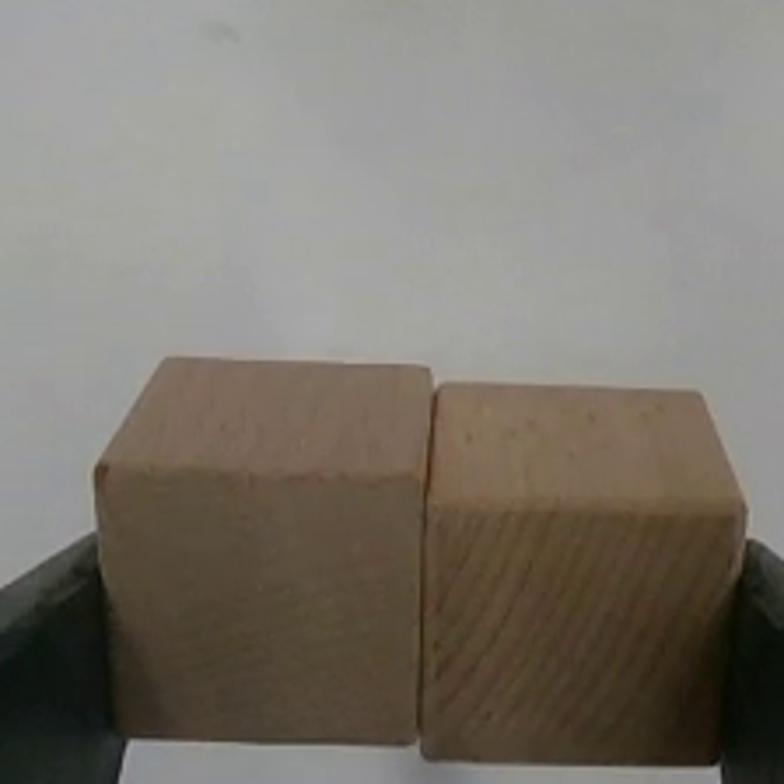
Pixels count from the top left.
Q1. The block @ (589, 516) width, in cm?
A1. Roughly 3.0 centimeters

